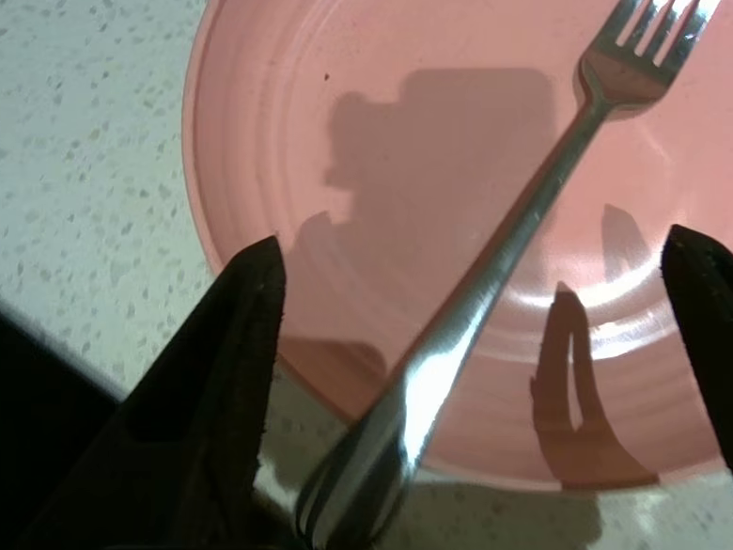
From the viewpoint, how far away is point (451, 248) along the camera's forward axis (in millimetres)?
171

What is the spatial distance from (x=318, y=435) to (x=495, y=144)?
9.7cm

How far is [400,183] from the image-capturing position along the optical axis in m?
0.18

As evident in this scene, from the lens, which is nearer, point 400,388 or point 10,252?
point 400,388

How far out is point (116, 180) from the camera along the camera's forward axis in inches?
7.70

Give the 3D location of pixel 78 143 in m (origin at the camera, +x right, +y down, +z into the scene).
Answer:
(-0.089, -0.041, 0.200)

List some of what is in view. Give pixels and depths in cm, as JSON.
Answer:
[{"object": "silver fork", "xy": [535, 211], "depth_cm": 15.9}]

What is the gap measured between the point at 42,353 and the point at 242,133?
8.6 centimetres

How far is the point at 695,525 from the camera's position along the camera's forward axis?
150 mm

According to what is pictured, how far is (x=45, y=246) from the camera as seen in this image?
0.19m

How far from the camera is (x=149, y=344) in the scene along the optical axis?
0.18m

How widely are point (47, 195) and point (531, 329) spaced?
0.499 ft

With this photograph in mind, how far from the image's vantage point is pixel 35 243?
195 mm

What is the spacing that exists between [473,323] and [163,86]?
4.97 inches

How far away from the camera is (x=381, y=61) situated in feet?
0.61

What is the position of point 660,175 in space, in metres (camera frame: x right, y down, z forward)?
(0.083, -0.028, 0.166)
